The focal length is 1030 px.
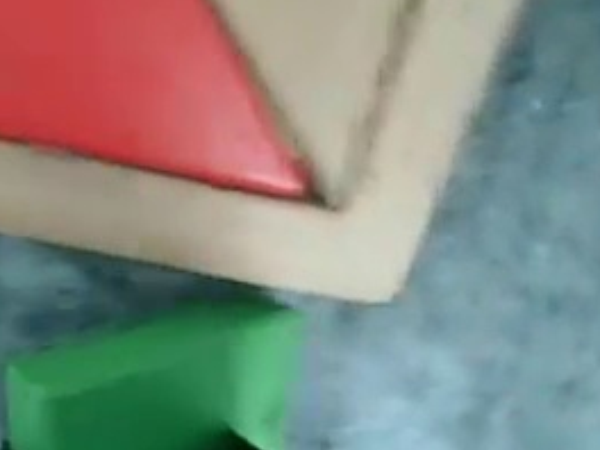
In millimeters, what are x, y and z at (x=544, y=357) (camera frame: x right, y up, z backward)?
(30, -17, -135)

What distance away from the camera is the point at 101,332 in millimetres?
117

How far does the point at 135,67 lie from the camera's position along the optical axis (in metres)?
0.103

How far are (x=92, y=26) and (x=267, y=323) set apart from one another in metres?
0.039

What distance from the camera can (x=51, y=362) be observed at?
10.7cm

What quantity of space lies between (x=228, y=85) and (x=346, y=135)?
1.4cm

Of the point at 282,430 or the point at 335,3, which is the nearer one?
the point at 335,3

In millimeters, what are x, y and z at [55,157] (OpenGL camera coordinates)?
(-24, 7, -103)

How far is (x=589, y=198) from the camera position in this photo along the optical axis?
12.9cm

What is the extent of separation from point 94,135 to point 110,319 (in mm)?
27

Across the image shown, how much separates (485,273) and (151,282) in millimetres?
40

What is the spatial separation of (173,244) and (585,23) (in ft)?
0.165

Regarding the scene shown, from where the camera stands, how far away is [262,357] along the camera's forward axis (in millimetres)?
120

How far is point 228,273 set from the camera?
0.368 feet

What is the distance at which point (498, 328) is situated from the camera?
0.433 ft

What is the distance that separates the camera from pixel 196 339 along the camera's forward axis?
0.374ft

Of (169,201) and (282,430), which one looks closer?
(169,201)

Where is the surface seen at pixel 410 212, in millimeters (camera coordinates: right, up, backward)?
(12, 1, -115)

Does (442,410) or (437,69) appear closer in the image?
(437,69)

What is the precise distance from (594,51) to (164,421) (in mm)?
62

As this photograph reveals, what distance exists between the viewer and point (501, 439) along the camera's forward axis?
138 millimetres
